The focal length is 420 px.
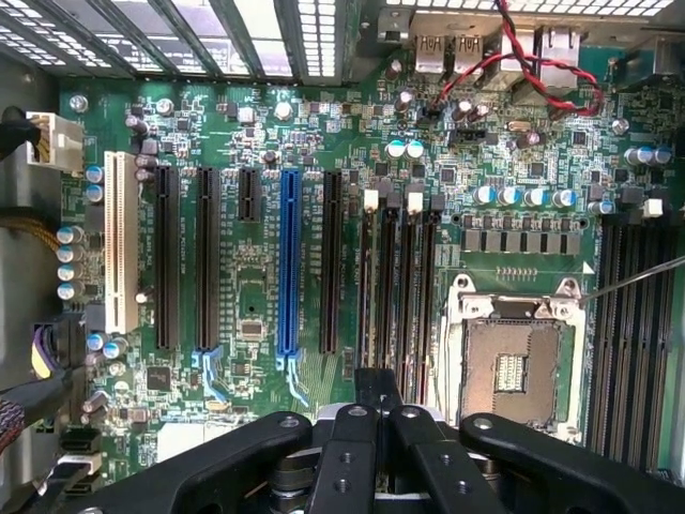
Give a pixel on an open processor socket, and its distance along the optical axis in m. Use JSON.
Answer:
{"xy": [519, 369], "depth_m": 0.220}

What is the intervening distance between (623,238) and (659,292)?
0.120 feet

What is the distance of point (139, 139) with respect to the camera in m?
0.206

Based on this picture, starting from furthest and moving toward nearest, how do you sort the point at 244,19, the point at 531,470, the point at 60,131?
the point at 60,131, the point at 244,19, the point at 531,470

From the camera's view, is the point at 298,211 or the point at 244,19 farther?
the point at 298,211

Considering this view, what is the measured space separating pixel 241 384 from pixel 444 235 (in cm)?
13.0

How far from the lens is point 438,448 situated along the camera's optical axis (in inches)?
3.55

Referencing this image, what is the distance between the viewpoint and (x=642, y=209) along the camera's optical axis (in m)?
0.197

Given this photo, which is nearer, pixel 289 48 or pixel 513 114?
pixel 289 48

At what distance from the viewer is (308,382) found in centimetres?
21.9

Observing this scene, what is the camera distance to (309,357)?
218 millimetres

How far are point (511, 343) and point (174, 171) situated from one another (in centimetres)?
19.1

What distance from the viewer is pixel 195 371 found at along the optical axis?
8.56 inches

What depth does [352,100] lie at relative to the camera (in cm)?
20.9

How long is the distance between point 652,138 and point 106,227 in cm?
27.4

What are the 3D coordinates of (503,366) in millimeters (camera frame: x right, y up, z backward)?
(85, -55, -219)

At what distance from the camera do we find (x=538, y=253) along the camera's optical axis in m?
0.212

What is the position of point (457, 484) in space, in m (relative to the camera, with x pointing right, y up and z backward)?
(0.021, -0.041, -0.077)
